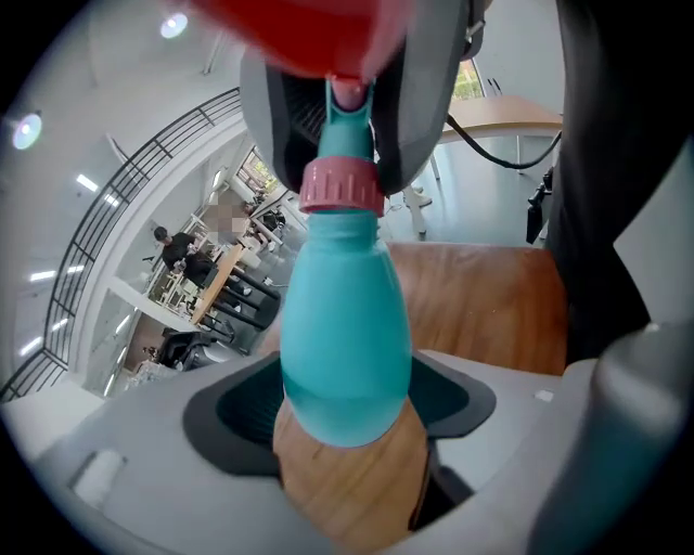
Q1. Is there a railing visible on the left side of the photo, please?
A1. Yes, a dark railing curves along the left side.

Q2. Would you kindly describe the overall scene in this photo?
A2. A teal spray bottle with a pink collar is held between the gripper's jaws above a brown wooden surface. Behind it is a bright indoor space with white walls, a curved dark railing, ceiling lights and tables. A person in dark clothing can be seen in the background on the left.

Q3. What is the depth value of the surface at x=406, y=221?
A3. 1543 mm

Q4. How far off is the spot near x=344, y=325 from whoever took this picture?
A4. 54 mm

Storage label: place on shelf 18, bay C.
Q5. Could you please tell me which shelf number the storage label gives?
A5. The label gives shelf 18.

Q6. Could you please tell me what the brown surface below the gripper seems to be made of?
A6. Wood, by its grain

